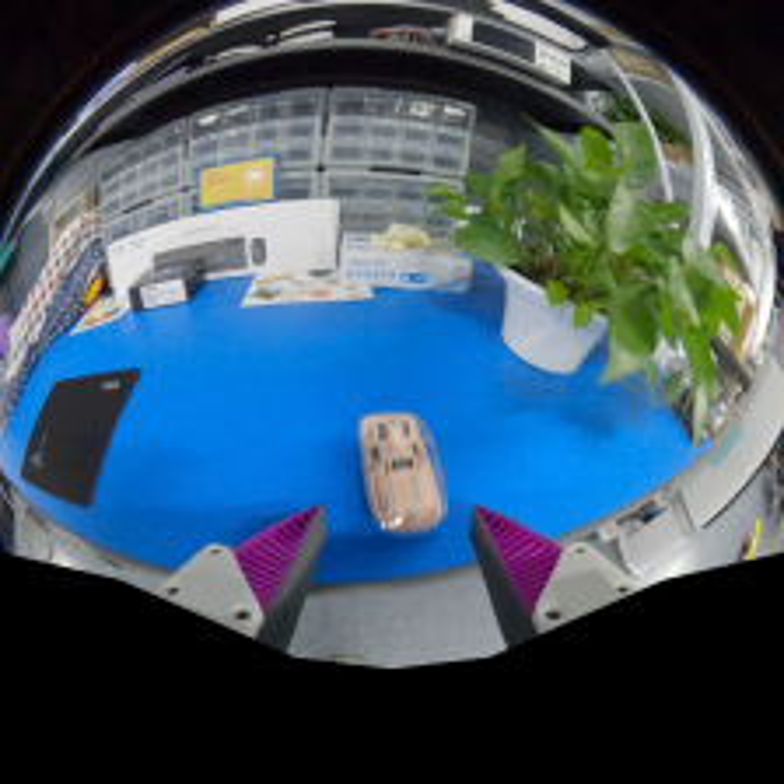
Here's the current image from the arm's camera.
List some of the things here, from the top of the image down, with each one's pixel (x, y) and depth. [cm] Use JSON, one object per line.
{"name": "yellow box", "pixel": [253, 180], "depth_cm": 38.8}
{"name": "white keyboard box", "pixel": [288, 236], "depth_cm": 47.6}
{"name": "small black box", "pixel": [180, 281], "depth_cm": 39.8}
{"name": "printed paper card", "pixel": [316, 285], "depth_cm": 48.7}

